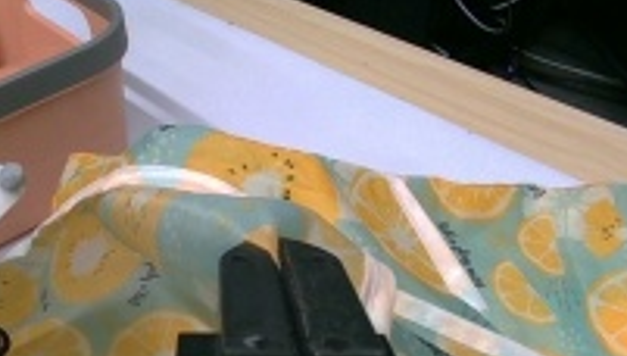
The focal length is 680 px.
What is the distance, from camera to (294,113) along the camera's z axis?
16.80 inches

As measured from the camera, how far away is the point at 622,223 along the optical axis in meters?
0.34

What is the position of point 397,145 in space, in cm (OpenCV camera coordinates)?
(4.6, -1.8, 40.5)

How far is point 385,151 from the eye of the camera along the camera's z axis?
399 mm

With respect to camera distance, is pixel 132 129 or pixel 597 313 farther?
pixel 132 129

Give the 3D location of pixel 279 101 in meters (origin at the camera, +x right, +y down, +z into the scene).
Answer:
(-0.023, -0.048, 0.437)

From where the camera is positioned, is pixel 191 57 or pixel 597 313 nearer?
pixel 597 313

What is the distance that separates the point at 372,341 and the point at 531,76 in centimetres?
188.8

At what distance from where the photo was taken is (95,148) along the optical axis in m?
0.32

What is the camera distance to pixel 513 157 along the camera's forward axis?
40.1 centimetres

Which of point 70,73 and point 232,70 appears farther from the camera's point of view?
point 232,70

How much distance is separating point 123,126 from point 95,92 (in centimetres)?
3.2

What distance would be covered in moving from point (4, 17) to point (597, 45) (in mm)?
1597

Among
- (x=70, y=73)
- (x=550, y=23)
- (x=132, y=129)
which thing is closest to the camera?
(x=70, y=73)

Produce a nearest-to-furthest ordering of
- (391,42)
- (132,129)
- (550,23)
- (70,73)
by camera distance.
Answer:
(70,73), (132,129), (391,42), (550,23)

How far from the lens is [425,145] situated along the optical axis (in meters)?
0.41

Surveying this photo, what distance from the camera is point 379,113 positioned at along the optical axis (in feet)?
1.41

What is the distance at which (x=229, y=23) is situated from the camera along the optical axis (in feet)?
1.70

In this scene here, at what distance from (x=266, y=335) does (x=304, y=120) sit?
0.34 meters

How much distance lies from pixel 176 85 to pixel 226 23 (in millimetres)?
92

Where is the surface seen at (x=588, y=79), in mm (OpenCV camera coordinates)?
(665, -236, 1835)

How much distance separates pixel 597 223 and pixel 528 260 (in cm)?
3.9

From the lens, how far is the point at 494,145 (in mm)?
409
